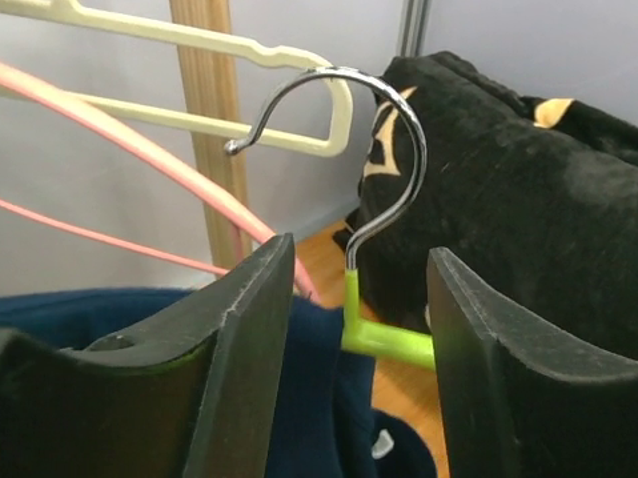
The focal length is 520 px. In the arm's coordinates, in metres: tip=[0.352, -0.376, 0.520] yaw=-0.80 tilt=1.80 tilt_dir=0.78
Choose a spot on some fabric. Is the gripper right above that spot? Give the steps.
Fabric: pixel (328, 426)
Going straight down, the gripper lands at: (352, 303)
Gap right in the image ≈ -0.005 m
Gap up in the image ≈ -0.016 m
Image right, in the arm's axes = (cos(yaw), sin(yaw)) = (cos(-0.80), sin(-0.80)) = (0.697, -0.717)
Image up, in the arm's axes = (-sin(yaw), cos(yaw)) = (0.717, 0.697)
Move = gap right × image right + gap up × image up = -0.005 × (0.697, -0.717) + (-0.016) × (0.717, 0.697) = (-0.015, -0.008) m
New position = tip + move = (0.352, -0.376) + (-0.015, -0.008) = (0.337, -0.384) m
Distance to move = √((-0.015)² + (-0.008)²) = 0.017 m
Lined up (within 0.02 m)? 0.017 < 0.02, so yes
